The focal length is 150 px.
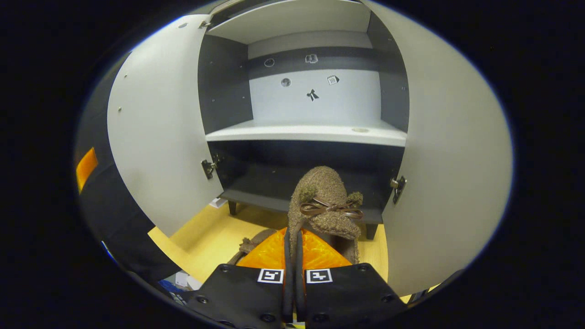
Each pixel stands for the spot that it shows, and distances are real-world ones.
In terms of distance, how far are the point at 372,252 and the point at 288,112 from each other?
591 millimetres

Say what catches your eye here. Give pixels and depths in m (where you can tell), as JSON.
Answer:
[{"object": "wooden floor", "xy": [205, 242], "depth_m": 0.346}, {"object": "brown fuzzy slipper", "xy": [322, 201]}]

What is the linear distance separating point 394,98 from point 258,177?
0.497 meters

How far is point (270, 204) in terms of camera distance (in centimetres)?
35.9

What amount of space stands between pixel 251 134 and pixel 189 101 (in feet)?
0.670

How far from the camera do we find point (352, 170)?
0.486 meters

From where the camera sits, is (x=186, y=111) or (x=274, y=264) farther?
(x=186, y=111)

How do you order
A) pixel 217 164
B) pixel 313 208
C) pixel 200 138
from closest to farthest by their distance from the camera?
1. pixel 313 208
2. pixel 200 138
3. pixel 217 164

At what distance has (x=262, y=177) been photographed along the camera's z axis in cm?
48.9

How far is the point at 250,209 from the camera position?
49.8cm

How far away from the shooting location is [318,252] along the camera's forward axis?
0.301 ft

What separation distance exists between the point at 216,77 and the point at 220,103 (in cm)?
10.6

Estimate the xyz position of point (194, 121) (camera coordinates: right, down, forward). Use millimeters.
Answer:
(-253, -134, 294)

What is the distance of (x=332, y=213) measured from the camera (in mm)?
132

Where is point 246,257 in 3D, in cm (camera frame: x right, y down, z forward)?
(-3.3, 7.3, 8.2)

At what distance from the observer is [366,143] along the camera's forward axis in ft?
0.760

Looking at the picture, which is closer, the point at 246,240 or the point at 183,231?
the point at 246,240

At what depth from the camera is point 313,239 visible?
0.113 metres
